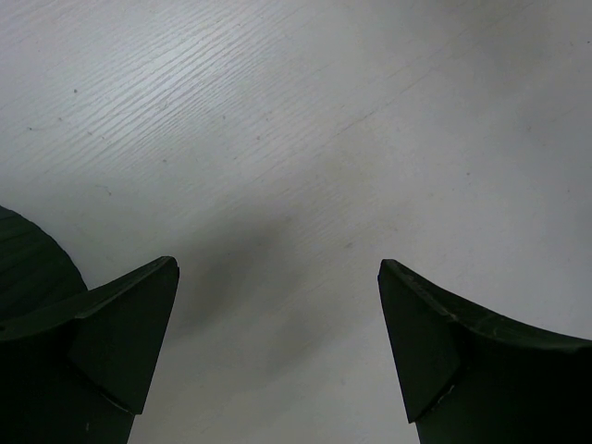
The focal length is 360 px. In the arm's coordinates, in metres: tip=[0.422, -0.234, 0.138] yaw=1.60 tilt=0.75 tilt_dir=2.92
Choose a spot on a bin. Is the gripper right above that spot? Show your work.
Bin: at (23, 264)
Going straight down, the gripper lands at: (245, 221)
Gap right in the image ≈ -0.135 m
Gap up in the image ≈ -0.016 m
Image right, in the arm's axes = (cos(yaw), sin(yaw)) = (cos(1.60), sin(1.60)) = (-0.029, 1.000)
Image up, in the arm's axes = (-sin(yaw), cos(yaw)) = (-1.000, -0.029)
Move = gap right * image right + gap up * image up = -0.135 * (-0.029, 1.000) + (-0.016) * (-1.000, -0.029) = (0.020, -0.135) m
Target = tip + move = (0.422, -0.234) + (0.020, -0.135) = (0.442, -0.369) m
Length of the move = sqrt(0.020^2 + (-0.135)^2) = 0.136 m
Lined up (within 0.02 m)? 0.136 >= 0.02, so no
